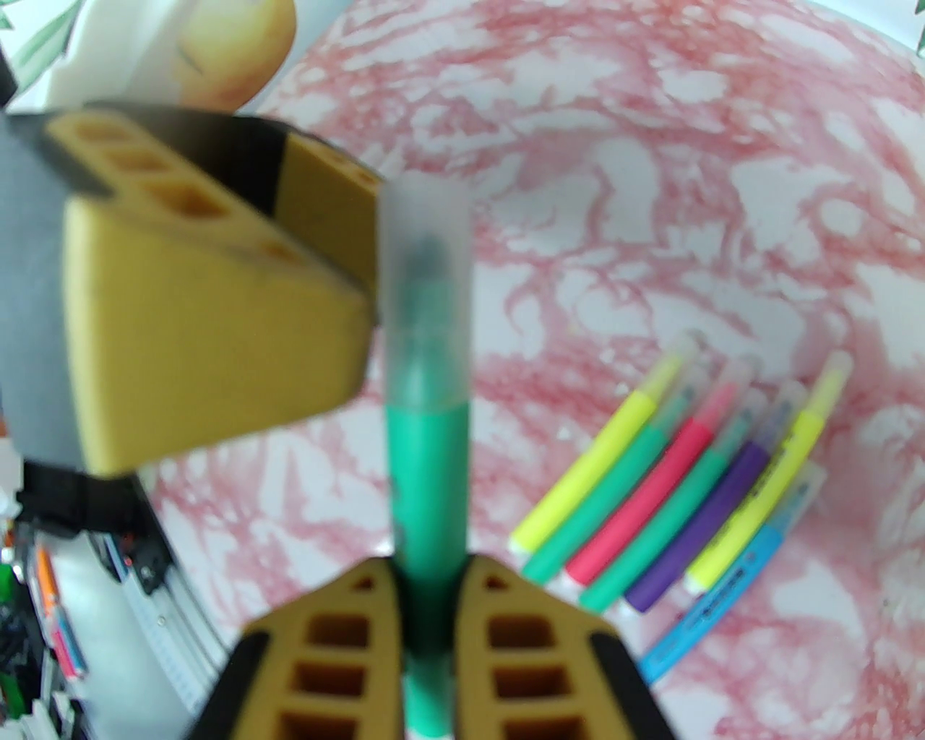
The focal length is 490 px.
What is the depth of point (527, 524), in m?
0.216
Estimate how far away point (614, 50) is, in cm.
29.1
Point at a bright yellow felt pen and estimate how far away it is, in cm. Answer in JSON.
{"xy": [640, 405], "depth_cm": 20.7}
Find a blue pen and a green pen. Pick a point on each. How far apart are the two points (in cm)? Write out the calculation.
Blue pen: pixel (711, 607), depth ≈ 15.9 cm
Green pen: pixel (425, 230), depth ≈ 6.8 cm
Offset across the image ≈ 17.8 cm
Depth offset = 15.9 - 6.8 = 9.1 cm
Straight-line distance = √(offset across the image² + depth offset²) = √(17.8² + 9.1²) = 20.0 cm
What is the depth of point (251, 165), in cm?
12.1
